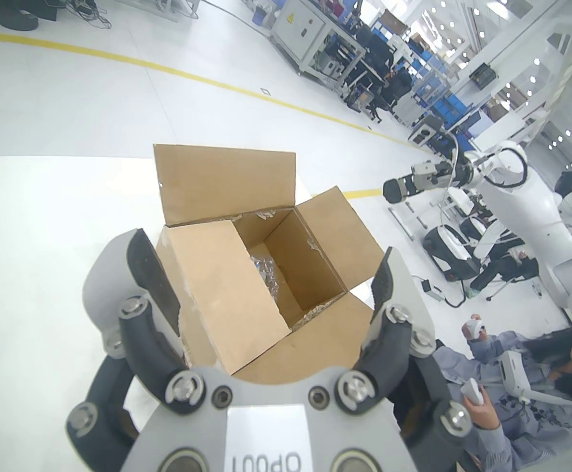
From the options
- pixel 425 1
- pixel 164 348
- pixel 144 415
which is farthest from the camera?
pixel 425 1

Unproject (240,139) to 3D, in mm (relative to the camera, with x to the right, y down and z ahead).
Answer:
(-405, -862, 2054)

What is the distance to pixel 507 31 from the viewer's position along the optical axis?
514.9cm

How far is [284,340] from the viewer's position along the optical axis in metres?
0.349

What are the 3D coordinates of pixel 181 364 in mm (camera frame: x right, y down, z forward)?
(-33, 41, 71)

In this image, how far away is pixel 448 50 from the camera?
20.423 feet

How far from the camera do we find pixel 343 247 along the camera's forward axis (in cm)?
52.8

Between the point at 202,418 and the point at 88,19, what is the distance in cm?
304.1

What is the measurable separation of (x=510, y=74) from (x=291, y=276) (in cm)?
870.4

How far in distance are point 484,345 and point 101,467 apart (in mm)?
1271

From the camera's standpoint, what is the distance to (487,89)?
601.5cm

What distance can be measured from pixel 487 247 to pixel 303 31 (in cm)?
448.4

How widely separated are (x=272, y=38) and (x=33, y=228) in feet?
18.496

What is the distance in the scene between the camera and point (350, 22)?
409.9 centimetres

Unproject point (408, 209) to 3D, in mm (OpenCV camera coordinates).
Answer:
(1891, -403, 3609)

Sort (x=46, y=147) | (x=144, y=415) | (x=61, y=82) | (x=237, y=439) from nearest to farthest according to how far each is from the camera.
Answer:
(x=237, y=439)
(x=144, y=415)
(x=46, y=147)
(x=61, y=82)

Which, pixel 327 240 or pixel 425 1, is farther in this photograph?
pixel 425 1

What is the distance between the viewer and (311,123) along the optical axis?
10.789 feet

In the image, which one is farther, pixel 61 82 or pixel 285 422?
pixel 61 82

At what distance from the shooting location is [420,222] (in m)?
3.625

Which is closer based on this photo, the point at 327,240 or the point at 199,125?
the point at 327,240

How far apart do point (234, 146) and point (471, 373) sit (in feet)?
6.718

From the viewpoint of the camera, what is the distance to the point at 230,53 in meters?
2.955
